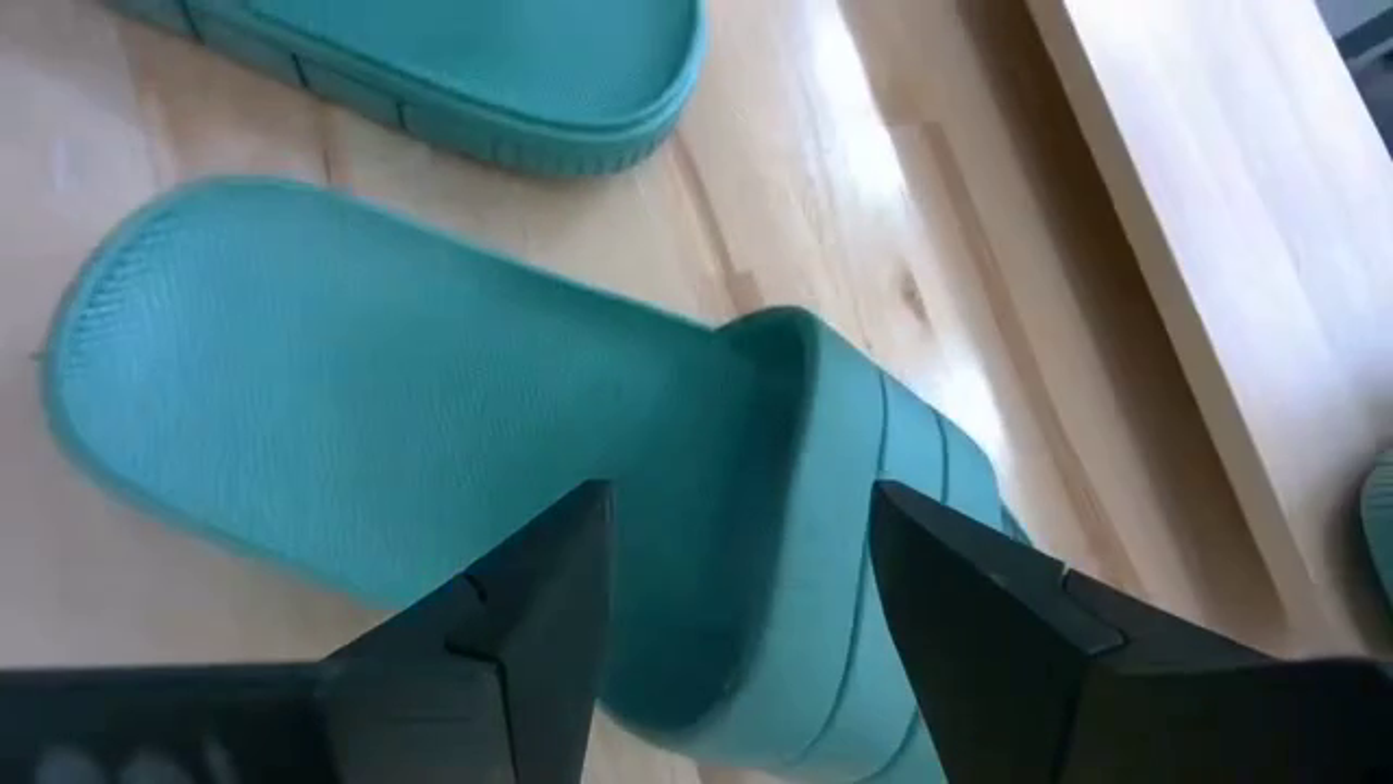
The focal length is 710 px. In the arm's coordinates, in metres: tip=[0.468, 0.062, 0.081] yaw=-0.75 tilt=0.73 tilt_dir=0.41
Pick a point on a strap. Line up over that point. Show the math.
Strap: at (806, 436)
Going straight down, the gripper lands at: (663, 532)
Error right in the image ≈ 0.023 m
Error up in the image ≈ 0.018 m
Image right, in the arm's axes = (cos(yaw), sin(yaw)) = (cos(-0.75), sin(-0.75)) = (0.732, -0.682)
Image up, in the arm's axes = (-sin(yaw), cos(yaw)) = (0.682, 0.732)
Move = error right × image right + error up × image up = 0.023 × (0.732, -0.682) + 0.018 × (0.682, 0.732) = (0.029, -0.003) m
Goal = tip + move = (0.468, 0.062) + (0.029, -0.003) = (0.497, 0.059) m
Distance to move = √(0.029² + (-0.003)²) = 0.029 m
Lined up before the move (within 0.02 m)? 0.029 ≥ 0.02, so no
